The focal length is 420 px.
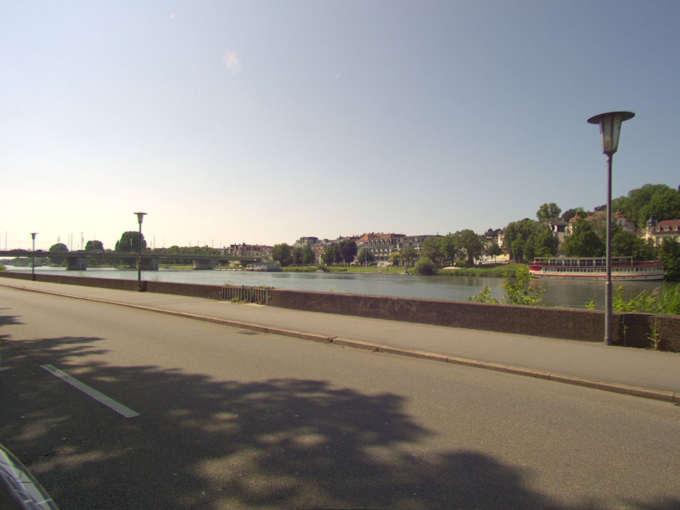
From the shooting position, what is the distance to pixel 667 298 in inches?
349

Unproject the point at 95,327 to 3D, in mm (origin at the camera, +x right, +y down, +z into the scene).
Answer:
(-5917, 1707, 10347)

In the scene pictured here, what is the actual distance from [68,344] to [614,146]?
35.1 ft

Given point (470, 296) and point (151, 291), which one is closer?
point (470, 296)

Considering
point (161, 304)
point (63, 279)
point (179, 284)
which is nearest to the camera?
point (161, 304)

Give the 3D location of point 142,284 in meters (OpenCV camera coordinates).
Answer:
(-10.08, 1.49, 21.79)

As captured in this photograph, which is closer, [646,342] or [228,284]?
[646,342]

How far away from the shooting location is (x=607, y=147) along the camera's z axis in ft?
25.4

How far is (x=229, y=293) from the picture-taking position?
16.7 metres

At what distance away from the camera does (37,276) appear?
3547cm

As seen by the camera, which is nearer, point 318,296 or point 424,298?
point 424,298

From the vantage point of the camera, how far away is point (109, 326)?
418 inches

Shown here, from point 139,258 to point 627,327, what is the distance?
2096 centimetres

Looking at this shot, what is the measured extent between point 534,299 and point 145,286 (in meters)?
18.4

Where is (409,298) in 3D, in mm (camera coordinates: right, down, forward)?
(1786, 1092, 10883)

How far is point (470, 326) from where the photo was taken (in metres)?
9.70

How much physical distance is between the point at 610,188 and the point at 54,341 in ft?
35.6

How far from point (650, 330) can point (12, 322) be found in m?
14.4

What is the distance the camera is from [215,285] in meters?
18.5

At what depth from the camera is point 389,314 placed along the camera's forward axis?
1125cm

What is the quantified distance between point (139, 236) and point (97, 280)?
6898 mm

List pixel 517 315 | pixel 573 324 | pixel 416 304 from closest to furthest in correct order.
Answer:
pixel 573 324 < pixel 517 315 < pixel 416 304

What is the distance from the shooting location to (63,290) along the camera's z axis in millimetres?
25795
